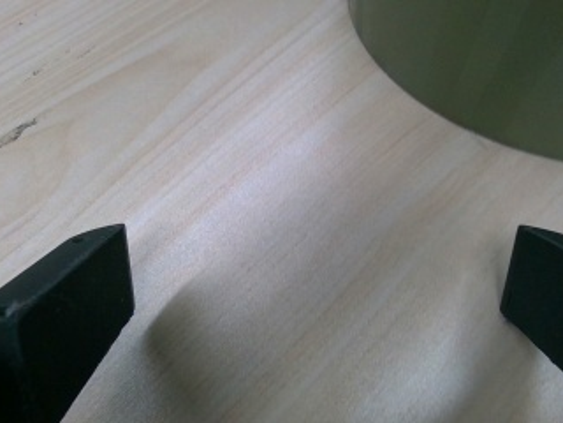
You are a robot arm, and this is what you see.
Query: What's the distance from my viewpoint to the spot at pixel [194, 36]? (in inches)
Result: Somewhere near 6.0 in.
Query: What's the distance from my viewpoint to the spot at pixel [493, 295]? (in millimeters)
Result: That's 99 mm.
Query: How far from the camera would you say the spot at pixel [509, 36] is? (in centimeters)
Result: It's 9.2 cm away.
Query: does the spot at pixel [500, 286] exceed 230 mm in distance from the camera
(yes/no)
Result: No
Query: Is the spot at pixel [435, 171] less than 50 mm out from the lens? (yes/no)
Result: No
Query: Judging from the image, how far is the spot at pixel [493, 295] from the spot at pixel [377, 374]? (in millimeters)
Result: Roughly 37 mm.
